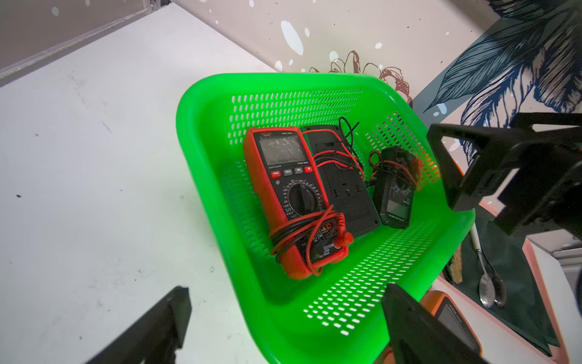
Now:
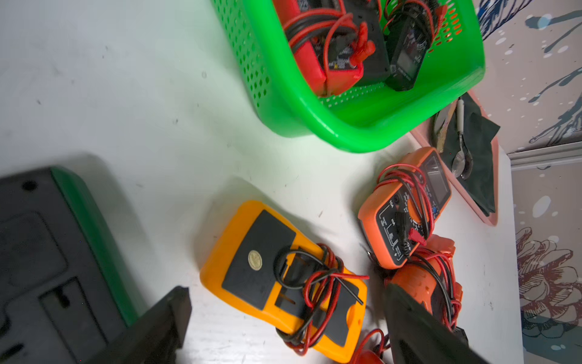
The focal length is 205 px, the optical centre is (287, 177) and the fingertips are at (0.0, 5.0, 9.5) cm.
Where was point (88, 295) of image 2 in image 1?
out of view
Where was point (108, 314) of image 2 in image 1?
out of view
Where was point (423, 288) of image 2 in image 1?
out of view
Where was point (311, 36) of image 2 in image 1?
[296, 240]
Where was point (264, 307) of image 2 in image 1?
out of view
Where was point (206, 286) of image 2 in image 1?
out of view
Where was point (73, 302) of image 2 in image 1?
out of view
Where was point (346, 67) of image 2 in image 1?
[331, 251]
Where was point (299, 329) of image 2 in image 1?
out of view
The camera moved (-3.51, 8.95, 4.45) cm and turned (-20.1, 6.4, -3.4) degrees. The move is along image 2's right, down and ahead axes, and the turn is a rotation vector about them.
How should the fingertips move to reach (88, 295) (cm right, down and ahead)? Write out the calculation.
Same point in image 1: out of view, so can't triangulate
Estimated depth ≈ 10.0 cm
Right of the camera ≈ -9.8 cm
Down from the camera ≈ 5.4 cm
From the fingertips = (right, down, depth) - fingertips = (-9.8, 5.4, 10.0) - (0.0, 5.0, 9.5) = (-9.8, 0.4, 0.5) cm
Between the fingers? no
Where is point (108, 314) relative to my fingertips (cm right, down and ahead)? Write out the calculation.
Same point in image 1: out of view, so can't triangulate
Estimated depth ≈ 10.3 cm
Right of the camera ≈ -9.0 cm
Down from the camera ≈ 6.5 cm
From the fingertips = (right, down, depth) - fingertips = (-9.0, 6.5, 10.3) - (0.0, 5.0, 9.5) = (-9.0, 1.5, 0.8) cm
Between the fingers? no
